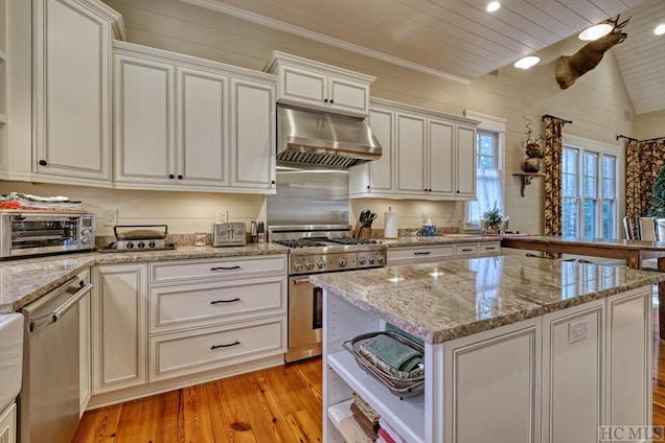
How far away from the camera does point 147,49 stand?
87.2 inches

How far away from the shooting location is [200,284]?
2.14m

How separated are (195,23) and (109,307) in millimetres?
2404

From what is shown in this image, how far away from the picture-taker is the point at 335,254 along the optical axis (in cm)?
259

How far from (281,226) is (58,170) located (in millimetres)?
1662

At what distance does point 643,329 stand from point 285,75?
2814 mm

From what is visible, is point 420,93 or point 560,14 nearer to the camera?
point 560,14

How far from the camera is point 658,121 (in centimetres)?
630

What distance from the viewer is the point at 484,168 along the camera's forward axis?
4.44 m

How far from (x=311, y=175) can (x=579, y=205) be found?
536 centimetres

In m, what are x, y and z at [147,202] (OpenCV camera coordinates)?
(-1.49, -0.16, 2.50)

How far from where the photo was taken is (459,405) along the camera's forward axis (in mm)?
815

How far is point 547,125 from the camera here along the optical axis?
4931 mm

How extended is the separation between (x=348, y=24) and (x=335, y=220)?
1974 mm

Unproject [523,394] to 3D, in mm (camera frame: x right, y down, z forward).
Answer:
(592, 537, 961)

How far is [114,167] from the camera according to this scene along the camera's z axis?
2154 mm

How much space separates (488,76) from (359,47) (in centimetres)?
221

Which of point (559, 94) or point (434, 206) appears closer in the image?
point (434, 206)

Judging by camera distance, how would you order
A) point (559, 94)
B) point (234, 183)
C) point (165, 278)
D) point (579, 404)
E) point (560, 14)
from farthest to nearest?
1. point (559, 94)
2. point (560, 14)
3. point (234, 183)
4. point (165, 278)
5. point (579, 404)

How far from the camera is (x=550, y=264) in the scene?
1.72 meters

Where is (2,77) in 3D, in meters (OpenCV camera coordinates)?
(-1.83, -0.80, 1.71)

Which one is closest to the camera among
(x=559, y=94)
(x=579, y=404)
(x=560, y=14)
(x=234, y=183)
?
(x=579, y=404)

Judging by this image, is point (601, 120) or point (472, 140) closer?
point (472, 140)
